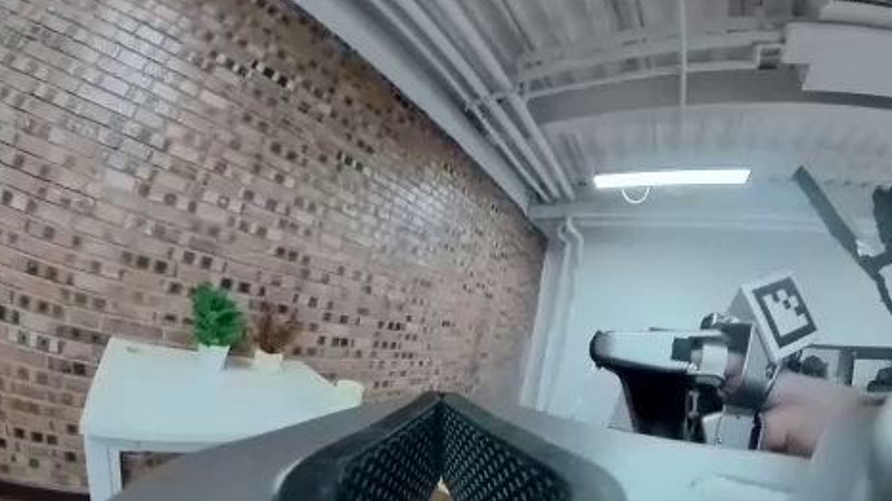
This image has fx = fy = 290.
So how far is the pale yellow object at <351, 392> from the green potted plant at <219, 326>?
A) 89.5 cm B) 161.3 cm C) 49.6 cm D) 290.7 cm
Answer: C) 49.6 cm
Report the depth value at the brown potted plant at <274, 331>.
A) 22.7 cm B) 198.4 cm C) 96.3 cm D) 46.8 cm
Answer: C) 96.3 cm
